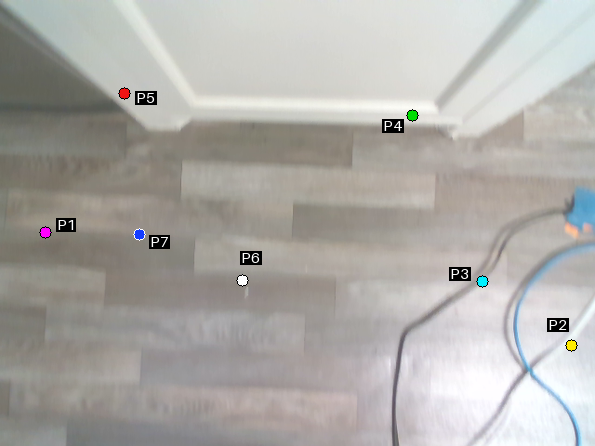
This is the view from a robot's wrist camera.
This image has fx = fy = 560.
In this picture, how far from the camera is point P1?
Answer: 96.9 cm
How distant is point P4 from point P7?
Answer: 49.3 cm
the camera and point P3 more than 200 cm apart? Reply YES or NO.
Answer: NO
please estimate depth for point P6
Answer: 96.6 cm
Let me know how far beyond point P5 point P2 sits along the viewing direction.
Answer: 18.9 cm
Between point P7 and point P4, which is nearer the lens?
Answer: point P4
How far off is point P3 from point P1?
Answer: 74.9 cm
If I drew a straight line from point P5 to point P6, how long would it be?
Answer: 36.5 cm
